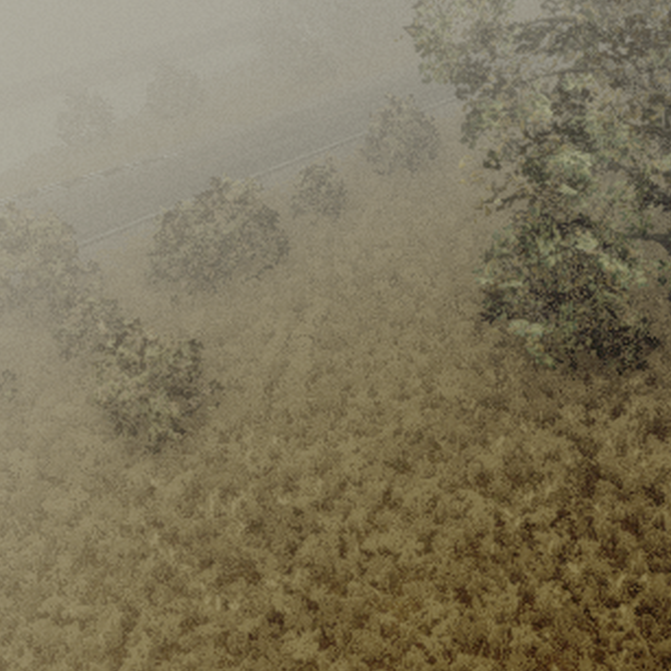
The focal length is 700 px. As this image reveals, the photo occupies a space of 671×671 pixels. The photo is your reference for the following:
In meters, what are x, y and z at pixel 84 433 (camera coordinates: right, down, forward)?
(-6.19, 2.44, 17.75)

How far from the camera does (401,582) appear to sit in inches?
497

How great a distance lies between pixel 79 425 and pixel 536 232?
1259cm

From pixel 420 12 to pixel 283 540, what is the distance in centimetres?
1248

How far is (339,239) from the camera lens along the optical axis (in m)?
24.8

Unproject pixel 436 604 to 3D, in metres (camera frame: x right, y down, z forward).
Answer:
(1.75, 4.59, 11.82)

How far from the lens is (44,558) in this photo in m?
14.9

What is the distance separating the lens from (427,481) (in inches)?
554

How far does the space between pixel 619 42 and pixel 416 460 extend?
8.85 meters

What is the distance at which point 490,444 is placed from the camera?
49.1ft

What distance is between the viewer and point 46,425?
1869cm

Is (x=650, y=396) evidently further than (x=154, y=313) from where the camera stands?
No

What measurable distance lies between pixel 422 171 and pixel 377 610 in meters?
19.7

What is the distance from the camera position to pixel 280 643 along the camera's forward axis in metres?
11.6

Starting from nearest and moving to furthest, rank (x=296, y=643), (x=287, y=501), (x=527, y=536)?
(x=296, y=643)
(x=527, y=536)
(x=287, y=501)

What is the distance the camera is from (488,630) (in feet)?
37.1

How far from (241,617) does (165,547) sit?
2.77 metres

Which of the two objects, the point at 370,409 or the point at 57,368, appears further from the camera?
the point at 57,368

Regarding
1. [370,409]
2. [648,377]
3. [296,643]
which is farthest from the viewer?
[370,409]

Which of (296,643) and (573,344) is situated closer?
(296,643)

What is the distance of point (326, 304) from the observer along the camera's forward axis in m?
20.8
